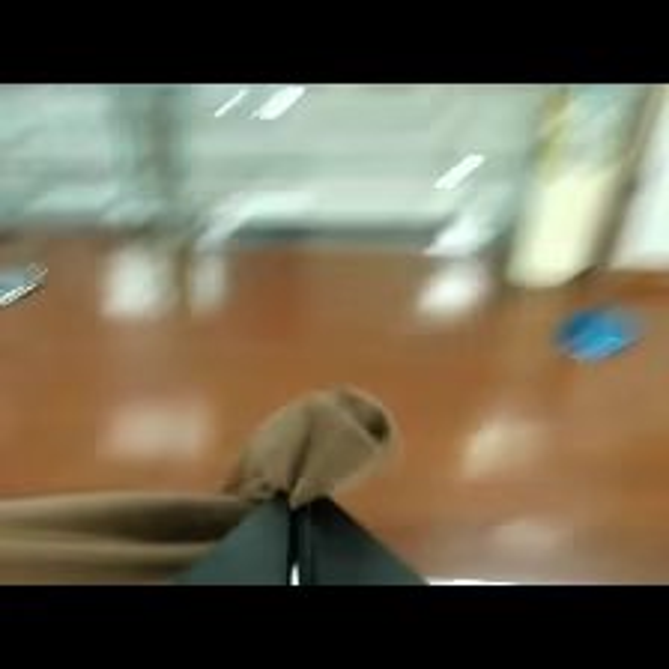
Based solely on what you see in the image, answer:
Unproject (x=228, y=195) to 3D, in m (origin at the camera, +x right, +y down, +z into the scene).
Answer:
(-0.101, -0.288, 1.119)

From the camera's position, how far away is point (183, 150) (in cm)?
107.9

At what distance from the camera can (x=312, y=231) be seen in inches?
44.61

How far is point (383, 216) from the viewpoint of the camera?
1.109 meters

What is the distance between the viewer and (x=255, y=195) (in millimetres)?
1118

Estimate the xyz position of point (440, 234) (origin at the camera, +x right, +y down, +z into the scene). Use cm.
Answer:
(24.4, -22.3, 111.2)

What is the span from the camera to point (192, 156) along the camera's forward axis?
1084mm

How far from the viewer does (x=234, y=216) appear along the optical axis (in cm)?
113.2

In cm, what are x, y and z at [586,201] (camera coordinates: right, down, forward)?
(40.2, -23.1, 93.2)

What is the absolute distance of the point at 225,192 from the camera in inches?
44.01

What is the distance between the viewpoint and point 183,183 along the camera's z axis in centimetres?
110.7

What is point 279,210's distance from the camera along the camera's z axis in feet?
3.700
